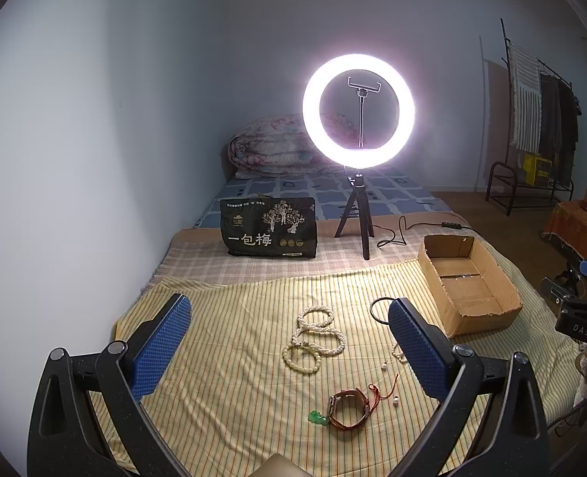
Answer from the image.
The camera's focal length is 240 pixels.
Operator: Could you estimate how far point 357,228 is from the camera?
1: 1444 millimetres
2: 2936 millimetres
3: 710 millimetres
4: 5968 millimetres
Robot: 3
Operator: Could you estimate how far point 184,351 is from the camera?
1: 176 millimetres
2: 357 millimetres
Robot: 2
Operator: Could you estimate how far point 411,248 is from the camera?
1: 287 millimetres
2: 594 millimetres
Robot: 2
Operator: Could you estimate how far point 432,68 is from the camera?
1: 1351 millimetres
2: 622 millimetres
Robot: 1
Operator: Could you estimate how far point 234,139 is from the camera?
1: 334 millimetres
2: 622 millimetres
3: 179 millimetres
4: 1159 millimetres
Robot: 4
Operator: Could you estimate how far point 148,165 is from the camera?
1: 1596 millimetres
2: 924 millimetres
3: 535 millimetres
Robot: 3
